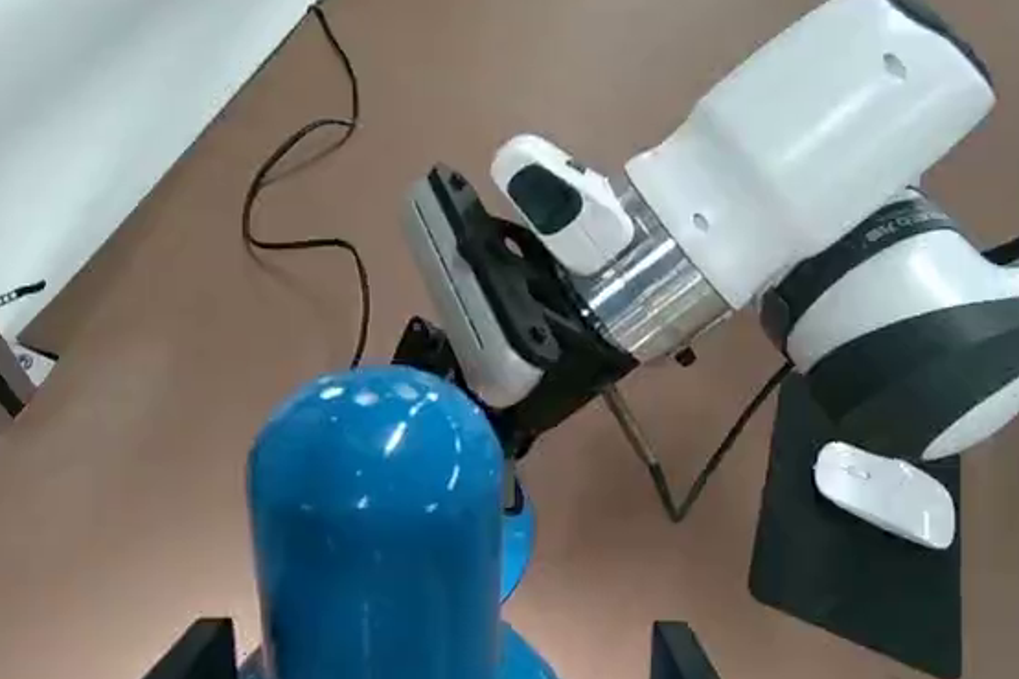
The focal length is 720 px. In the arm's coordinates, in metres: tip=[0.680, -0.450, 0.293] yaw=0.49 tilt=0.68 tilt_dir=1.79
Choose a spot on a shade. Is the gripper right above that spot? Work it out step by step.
Shade: pixel (374, 609)
Going straight down, the gripper lands at: (447, 631)
Gap right in the picture ≈ -0.018 m
Gap up in the picture ≈ -0.003 m
Picture right, in the arm's axes = (cos(yaw), sin(yaw)) = (cos(0.49), sin(0.49)) = (0.882, 0.471)
Picture up, in the arm's axes = (-sin(yaw), cos(yaw)) = (-0.471, 0.882)
Move = gap right * picture right + gap up * picture up = -0.018 * (0.882, 0.471) + (-0.003) * (-0.471, 0.882) = (-0.014, -0.011) m
Goal = tip + move = (0.680, -0.450) + (-0.014, -0.011) = (0.666, -0.461) m
Distance to move = sqrt((-0.014)^2 + (-0.011)^2) = 0.018 m
Lined up (within 0.02 m)? 0.018 < 0.02, so yes
